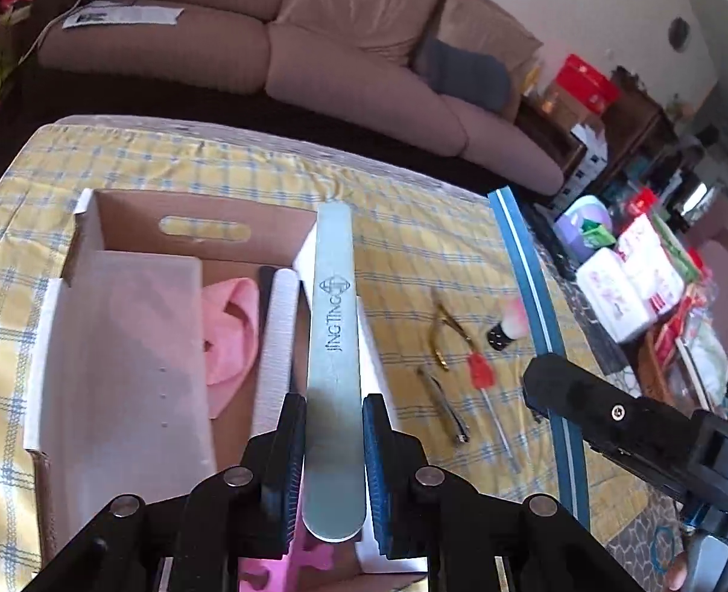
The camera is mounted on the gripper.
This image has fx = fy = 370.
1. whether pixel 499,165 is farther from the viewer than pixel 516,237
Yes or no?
yes
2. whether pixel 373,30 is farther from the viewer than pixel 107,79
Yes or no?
yes
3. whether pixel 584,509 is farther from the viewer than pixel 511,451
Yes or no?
no
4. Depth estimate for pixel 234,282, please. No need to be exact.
26 cm
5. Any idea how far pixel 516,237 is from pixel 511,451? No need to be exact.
24 cm
